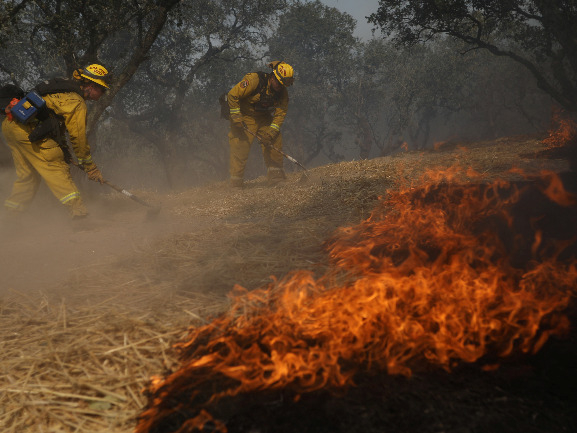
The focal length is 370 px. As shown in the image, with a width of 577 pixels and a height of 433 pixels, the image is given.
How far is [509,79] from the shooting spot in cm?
2097

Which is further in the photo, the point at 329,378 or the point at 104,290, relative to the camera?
the point at 104,290

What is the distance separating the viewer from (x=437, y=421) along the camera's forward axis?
1.42m

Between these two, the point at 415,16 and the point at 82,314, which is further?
the point at 415,16

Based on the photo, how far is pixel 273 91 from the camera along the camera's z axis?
6.86 m

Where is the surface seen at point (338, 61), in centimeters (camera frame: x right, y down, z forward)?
(276, -863, 2077)

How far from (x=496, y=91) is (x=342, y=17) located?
33.5 feet

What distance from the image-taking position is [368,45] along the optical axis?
2161cm

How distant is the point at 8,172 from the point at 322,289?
6848 millimetres

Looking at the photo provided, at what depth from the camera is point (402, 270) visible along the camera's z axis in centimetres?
248

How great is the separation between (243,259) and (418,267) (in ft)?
4.35

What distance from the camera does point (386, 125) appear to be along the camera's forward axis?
40514 millimetres

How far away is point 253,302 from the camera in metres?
2.23

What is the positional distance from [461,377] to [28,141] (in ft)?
17.2

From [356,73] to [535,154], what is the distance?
54.8ft

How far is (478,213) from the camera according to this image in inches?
149

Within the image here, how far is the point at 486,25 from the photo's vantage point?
12.7m

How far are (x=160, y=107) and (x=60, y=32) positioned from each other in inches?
404

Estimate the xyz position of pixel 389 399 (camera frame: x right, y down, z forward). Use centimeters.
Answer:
(42, 76, 154)

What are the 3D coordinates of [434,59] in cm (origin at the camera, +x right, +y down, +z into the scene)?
(837, -905, 2157)

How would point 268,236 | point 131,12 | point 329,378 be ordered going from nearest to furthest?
point 329,378
point 268,236
point 131,12

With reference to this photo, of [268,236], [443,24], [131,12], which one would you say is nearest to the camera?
[268,236]

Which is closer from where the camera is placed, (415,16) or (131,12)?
(131,12)
